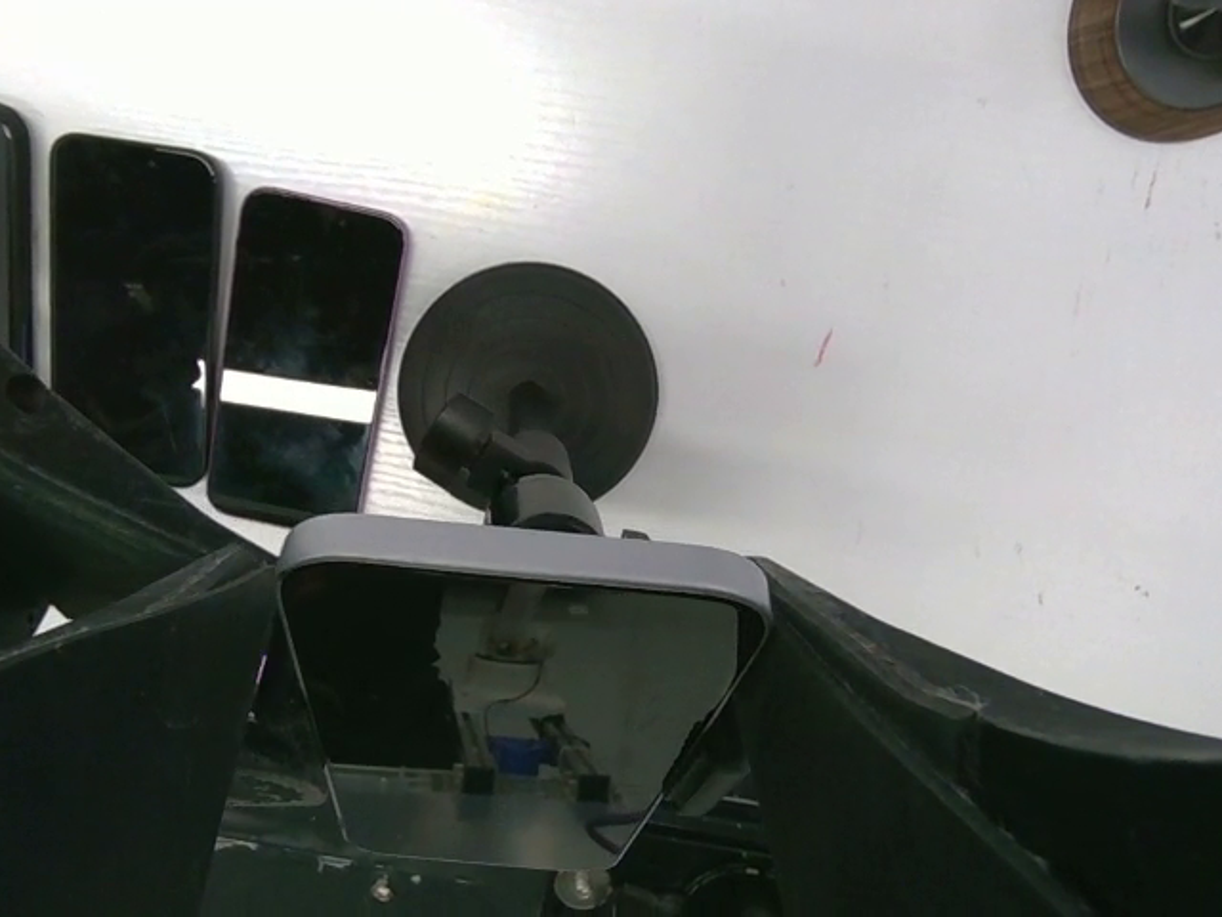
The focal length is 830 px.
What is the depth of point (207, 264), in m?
0.347
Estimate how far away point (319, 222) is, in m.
0.343
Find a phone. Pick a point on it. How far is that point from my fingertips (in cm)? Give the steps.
Where the fingertips would meet: pixel (491, 557), depth ≈ 14.9 cm
Phone: pixel (138, 191), depth ≈ 33.9 cm
Forward = object depth - fingertip depth = 33.9 - 14.9 = 19.0 cm
Right of the fingertips ≈ -14.9 cm
Down from the fingertips ≈ -12.7 cm
Total distance = sqrt(forward^2 + right^2 + down^2) = sqrt(19.0^2 + (-14.9)^2 + (-12.7)^2) = 27.3 cm
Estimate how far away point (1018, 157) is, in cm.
33.9
